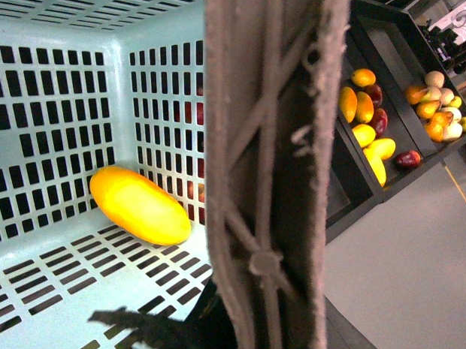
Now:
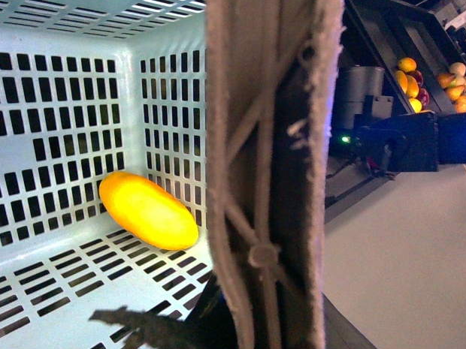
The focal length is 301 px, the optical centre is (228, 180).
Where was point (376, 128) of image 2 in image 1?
moved
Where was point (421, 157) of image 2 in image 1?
moved
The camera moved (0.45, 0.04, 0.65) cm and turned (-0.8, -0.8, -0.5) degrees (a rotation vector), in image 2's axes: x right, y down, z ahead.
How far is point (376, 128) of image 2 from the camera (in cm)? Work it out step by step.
Same point in image 1: it moved, so can't triangulate
Estimated depth ≈ 33.3 cm
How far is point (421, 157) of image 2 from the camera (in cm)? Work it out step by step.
Same point in image 1: it moved, so can't triangulate
Estimated depth ≈ 29.1 cm
